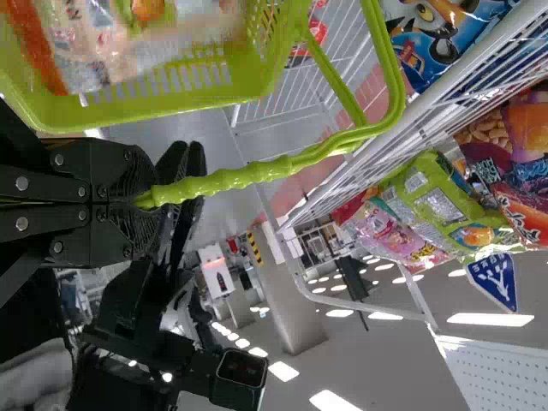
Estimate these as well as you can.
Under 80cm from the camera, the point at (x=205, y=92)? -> Yep
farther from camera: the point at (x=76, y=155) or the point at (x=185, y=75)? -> The point at (x=185, y=75)
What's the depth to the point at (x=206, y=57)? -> 35.7cm
